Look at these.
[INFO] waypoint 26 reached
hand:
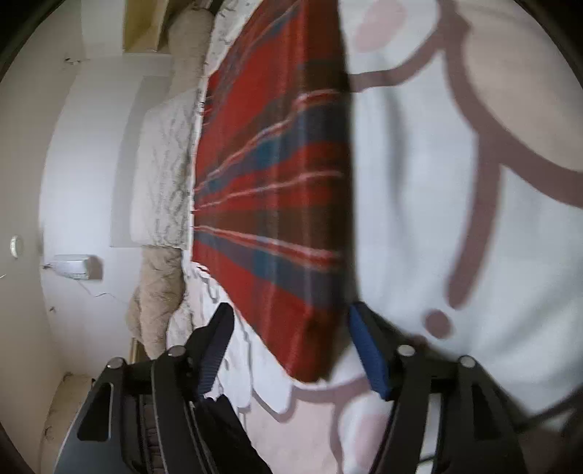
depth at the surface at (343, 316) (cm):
12.1
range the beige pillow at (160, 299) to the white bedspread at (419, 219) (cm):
84.3
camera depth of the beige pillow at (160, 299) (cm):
70.9
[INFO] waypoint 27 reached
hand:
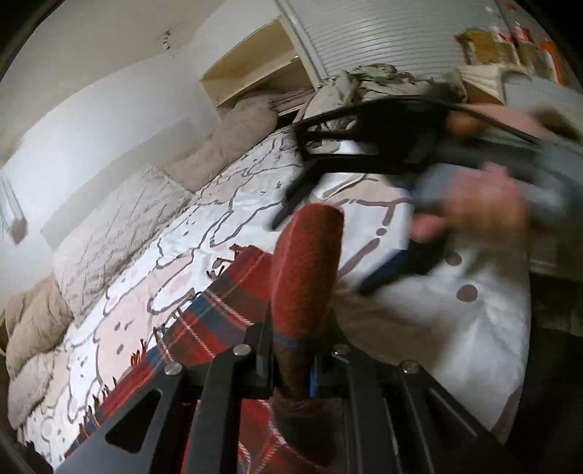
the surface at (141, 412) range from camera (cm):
4.5
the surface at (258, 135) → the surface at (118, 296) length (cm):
92.3
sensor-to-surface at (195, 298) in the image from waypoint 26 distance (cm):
57.7
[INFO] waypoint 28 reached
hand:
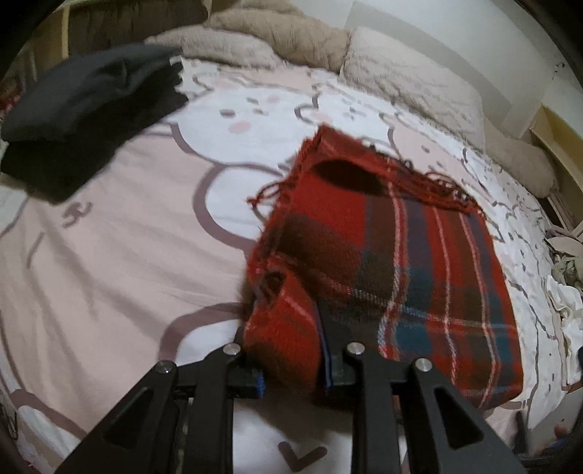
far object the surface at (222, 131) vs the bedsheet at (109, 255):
surface at (222, 131)
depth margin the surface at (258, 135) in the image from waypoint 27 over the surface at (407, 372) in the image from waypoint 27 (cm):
94.0
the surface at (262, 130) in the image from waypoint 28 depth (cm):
27.1
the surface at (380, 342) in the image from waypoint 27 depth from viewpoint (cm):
15.4
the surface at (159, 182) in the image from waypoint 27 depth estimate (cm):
78.1
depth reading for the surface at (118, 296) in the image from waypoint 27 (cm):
46.8
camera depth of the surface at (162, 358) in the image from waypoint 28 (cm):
9.7
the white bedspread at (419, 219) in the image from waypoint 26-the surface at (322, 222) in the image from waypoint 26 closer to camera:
white bedspread at (419, 219) in the image from waypoint 26
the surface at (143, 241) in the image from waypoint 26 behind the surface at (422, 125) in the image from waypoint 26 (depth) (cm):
69.5
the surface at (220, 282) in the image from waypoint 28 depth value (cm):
13.4
